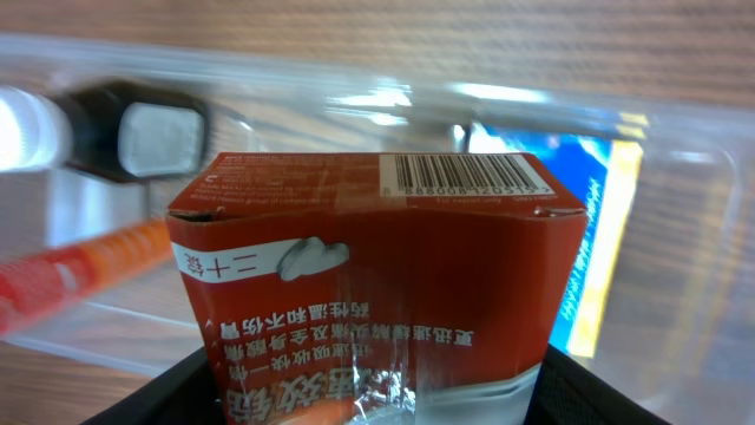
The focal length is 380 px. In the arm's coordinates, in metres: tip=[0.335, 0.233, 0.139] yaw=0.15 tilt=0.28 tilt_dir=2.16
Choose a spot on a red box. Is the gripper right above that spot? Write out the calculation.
Red box: pixel (375, 263)
Spot straight below the gripper: (373, 351)
Gap right in the image ≈ 0.003 m
Gap up in the image ≈ 0.031 m
Image right, in the arm's axes = (cos(yaw), sin(yaw)) = (cos(0.15), sin(0.15)) = (0.989, 0.149)
Image up, in the arm's axes = (-sin(yaw), cos(yaw)) = (-0.149, 0.989)
Move = gap right × image right + gap up × image up = 0.003 × (0.989, 0.149) + 0.031 × (-0.149, 0.989) = (-0.002, 0.031) m
Target = tip + move = (0.335, 0.233) + (-0.002, 0.031) = (0.333, 0.264) m
Distance to move = √((-0.002)² + 0.031²) = 0.031 m
Lined up (within 0.02 m)? 0.031 ≥ 0.02, so no
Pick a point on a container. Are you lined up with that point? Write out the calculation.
Container: pixel (675, 350)
Spot straight below the gripper: (373, 351)
Gap right in the image ≈ 0.165 m
Gap up in the image ≈ -0.070 m
Image right, in the arm's axes = (cos(yaw), sin(yaw)) = (cos(0.15), sin(0.15)) = (0.989, 0.149)
Image up, in the arm's axes = (-sin(yaw), cos(yaw)) = (-0.149, 0.989)
Move = gap right × image right + gap up × image up = 0.165 × (0.989, 0.149) + (-0.070) × (-0.149, 0.989) = (0.174, -0.045) m
Target = tip + move = (0.335, 0.233) + (0.174, -0.045) = (0.509, 0.188) m
Distance to move = √(0.174² + (-0.045)²) = 0.180 m
Lined up (within 0.02 m)? 0.180 ≥ 0.02, so no
